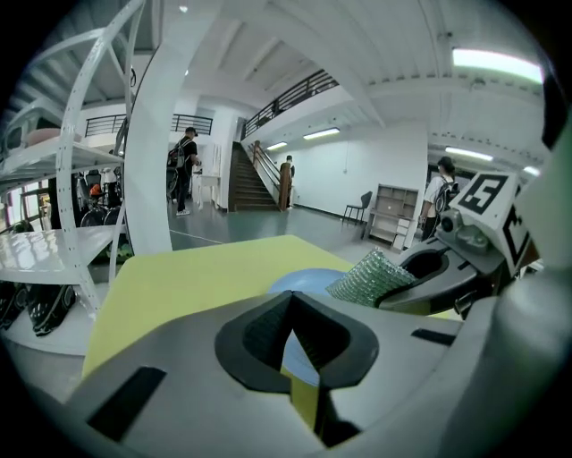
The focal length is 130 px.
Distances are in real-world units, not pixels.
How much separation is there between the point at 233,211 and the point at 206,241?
1618 millimetres

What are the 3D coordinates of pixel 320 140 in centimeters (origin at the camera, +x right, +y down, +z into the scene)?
(98.9, -272.5, 380.7)

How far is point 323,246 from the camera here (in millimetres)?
1774

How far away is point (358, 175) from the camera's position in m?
3.133

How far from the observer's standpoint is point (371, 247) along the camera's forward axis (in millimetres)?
2313

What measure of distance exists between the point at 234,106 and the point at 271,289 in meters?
7.825

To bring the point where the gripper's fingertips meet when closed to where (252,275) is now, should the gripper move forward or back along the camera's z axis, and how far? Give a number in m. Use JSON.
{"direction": "forward", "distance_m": 0.212}

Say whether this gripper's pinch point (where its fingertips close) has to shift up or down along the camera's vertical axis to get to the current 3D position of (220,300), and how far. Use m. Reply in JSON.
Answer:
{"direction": "down", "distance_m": 0.092}

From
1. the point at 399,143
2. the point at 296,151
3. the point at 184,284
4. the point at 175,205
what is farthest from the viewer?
the point at 296,151

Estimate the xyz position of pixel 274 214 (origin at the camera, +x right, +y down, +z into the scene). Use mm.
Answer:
(-333, -290, 3101)

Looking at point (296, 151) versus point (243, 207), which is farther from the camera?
point (296, 151)

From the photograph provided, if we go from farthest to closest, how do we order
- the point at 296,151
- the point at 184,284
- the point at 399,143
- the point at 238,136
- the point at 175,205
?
the point at 238,136
the point at 296,151
the point at 175,205
the point at 399,143
the point at 184,284

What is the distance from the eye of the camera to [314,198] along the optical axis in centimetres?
431.0

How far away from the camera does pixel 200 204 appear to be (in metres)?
2.655

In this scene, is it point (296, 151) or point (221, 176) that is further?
point (296, 151)

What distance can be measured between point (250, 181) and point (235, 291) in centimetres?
410.5

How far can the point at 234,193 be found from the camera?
8.992 feet

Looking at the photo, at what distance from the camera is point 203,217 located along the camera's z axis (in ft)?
7.080

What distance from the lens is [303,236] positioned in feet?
6.569

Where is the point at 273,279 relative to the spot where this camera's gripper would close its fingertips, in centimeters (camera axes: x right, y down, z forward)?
(-4.6, 7.7, 20.9)

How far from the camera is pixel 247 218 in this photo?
245.1 centimetres

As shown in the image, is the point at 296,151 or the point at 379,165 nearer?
the point at 379,165

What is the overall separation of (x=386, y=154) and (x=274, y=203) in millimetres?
3156

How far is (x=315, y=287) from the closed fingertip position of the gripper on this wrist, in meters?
0.199

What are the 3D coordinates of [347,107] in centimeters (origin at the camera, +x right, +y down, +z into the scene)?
(115.5, -237.4, 204.6)

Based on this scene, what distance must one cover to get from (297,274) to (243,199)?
3239 millimetres

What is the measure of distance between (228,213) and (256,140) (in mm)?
3425
